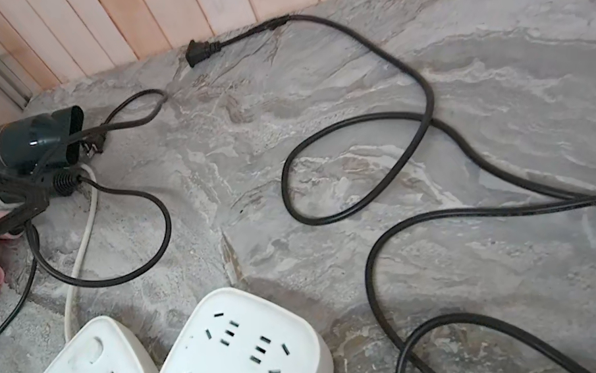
camera-to-pixel (324, 186) distance: 35.9 cm.
pixel (49, 15) observed depth: 64.1 cm.
pixel (130, 147) depth estimate: 49.9 cm.
